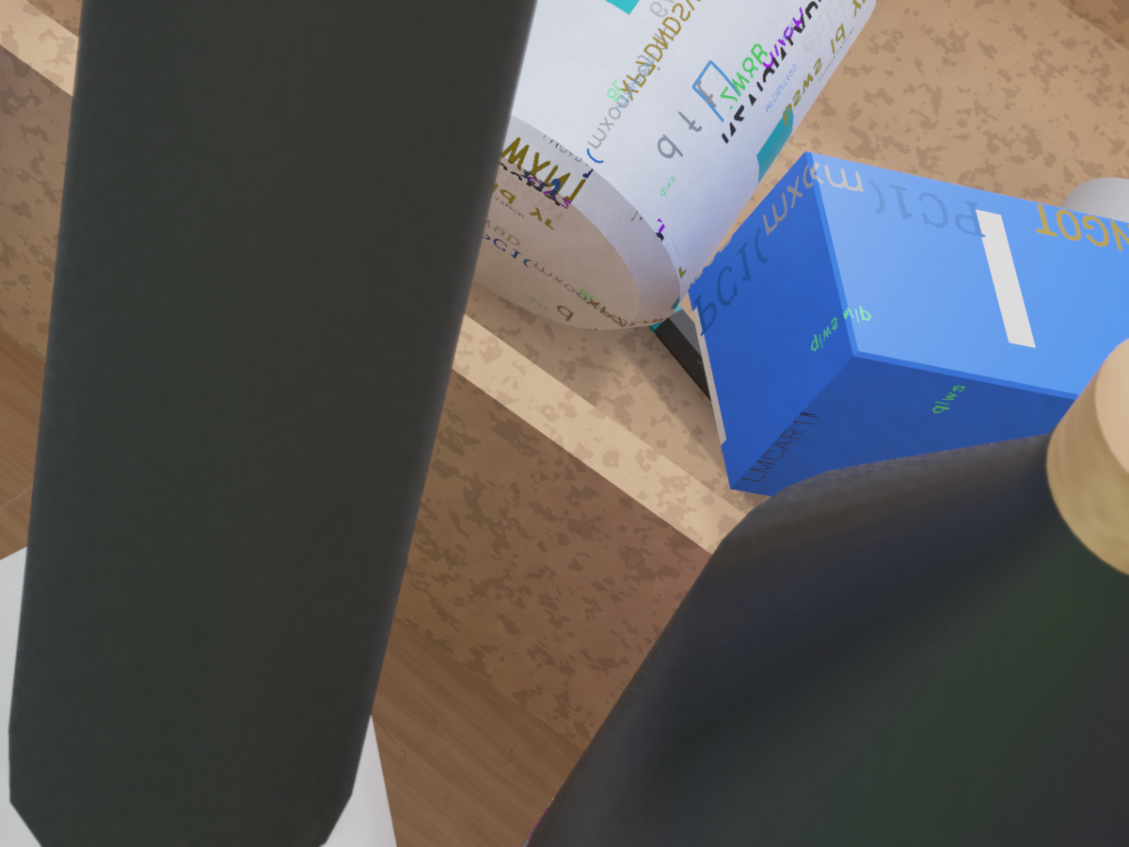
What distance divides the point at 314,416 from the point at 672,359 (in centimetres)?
42.2

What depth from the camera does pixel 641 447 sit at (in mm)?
882

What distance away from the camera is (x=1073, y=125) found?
3.494ft

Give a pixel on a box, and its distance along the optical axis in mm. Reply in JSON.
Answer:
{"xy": [898, 320], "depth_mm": 887}

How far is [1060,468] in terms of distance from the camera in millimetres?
615

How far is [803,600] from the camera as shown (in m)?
0.648

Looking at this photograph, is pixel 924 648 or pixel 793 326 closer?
pixel 924 648

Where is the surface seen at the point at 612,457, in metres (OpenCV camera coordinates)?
(0.009, 0.006, 0.879)

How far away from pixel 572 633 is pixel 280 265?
1.225ft

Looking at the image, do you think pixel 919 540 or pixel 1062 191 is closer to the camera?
pixel 919 540

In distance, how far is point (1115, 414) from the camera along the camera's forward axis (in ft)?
1.990

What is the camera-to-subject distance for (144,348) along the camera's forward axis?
567mm

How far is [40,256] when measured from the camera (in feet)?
3.023

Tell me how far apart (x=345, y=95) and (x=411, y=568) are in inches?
16.26

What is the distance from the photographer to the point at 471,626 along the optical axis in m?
0.925

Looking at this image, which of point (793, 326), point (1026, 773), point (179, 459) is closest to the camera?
point (179, 459)

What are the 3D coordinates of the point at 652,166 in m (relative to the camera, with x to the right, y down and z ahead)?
(0.017, -0.050, 0.924)

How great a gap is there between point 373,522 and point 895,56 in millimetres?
474
